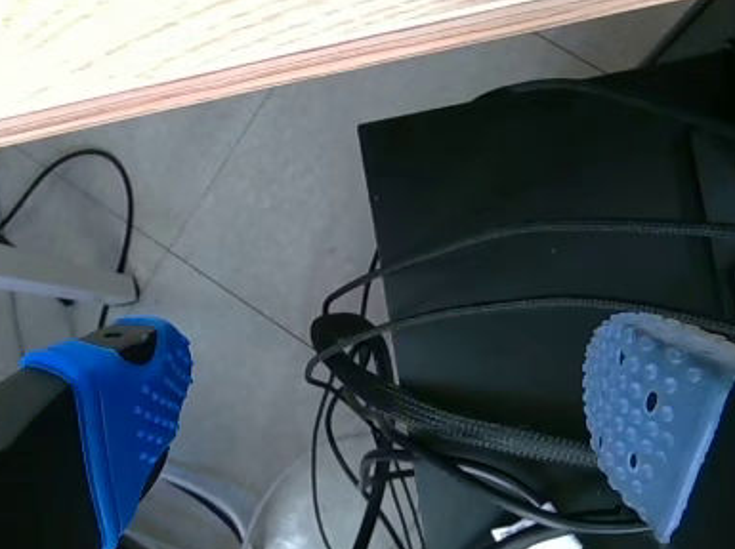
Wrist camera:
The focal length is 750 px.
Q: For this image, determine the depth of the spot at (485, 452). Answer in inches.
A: 14.2
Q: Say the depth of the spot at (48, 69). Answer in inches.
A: 6.6
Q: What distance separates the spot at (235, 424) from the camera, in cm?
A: 90.3
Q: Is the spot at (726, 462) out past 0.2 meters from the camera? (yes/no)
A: No
